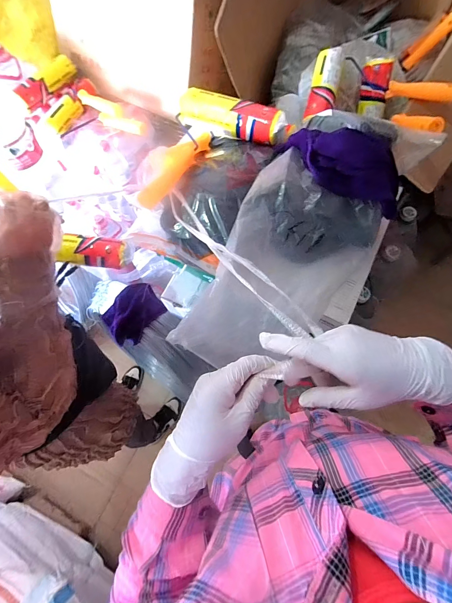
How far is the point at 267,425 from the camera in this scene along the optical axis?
54.2 centimetres

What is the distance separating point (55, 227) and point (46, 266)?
58 millimetres

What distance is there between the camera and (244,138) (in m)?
0.61

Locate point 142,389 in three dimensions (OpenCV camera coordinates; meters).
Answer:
(-0.407, 0.428, 1.438)

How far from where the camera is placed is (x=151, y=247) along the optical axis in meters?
0.61

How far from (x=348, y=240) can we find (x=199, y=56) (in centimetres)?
63.5

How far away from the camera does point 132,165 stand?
3.089ft

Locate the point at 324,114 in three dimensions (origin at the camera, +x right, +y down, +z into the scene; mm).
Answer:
(192, -365, 557)

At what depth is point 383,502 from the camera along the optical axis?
22.4 centimetres

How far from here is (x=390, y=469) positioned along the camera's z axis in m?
0.25

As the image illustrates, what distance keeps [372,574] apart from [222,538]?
0.12 m

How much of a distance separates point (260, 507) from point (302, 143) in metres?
0.54

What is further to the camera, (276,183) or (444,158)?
(444,158)

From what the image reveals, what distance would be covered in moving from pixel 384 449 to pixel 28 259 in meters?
0.46

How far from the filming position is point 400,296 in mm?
1174

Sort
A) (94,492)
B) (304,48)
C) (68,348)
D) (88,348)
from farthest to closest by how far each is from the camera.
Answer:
(94,492)
(304,48)
(88,348)
(68,348)

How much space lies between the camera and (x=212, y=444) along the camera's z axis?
0.27m

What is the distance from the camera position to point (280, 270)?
515 millimetres

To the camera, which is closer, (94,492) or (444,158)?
(444,158)

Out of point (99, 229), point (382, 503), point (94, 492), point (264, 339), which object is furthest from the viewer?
point (94, 492)

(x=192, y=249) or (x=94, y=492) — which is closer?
(x=192, y=249)

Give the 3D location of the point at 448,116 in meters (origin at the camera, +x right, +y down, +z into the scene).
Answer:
(0.523, -0.437, 0.667)

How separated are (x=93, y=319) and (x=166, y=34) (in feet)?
3.26
